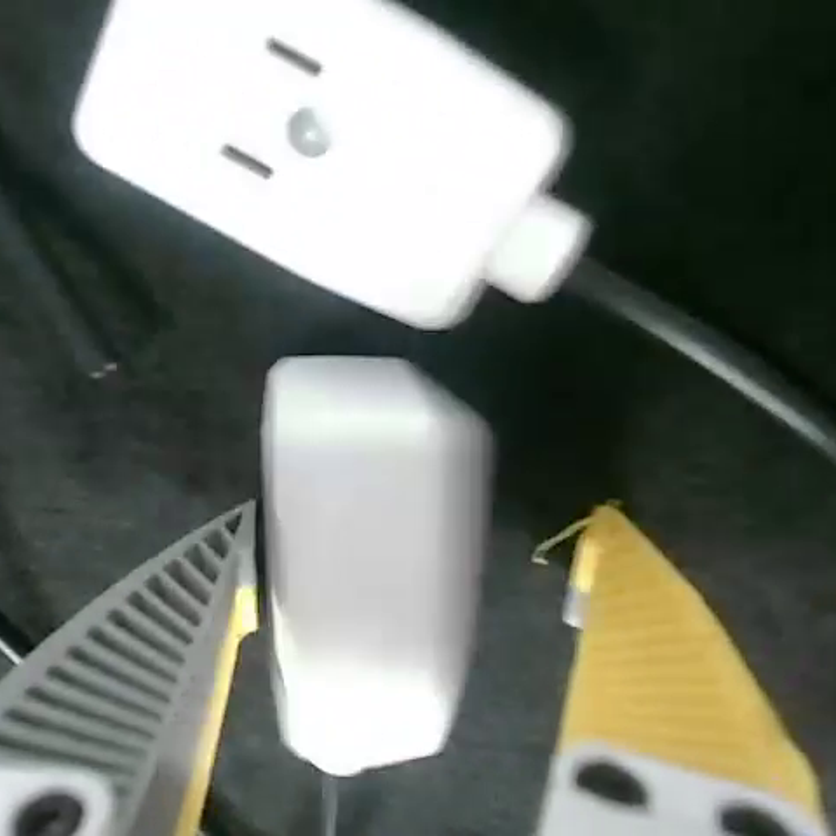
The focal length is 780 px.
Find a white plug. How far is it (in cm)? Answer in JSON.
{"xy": [370, 558], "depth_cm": 11.7}
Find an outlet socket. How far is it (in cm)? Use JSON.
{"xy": [317, 147], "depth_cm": 10.1}
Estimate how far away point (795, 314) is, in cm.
11.5
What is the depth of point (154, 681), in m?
0.094
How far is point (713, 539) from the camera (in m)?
0.128
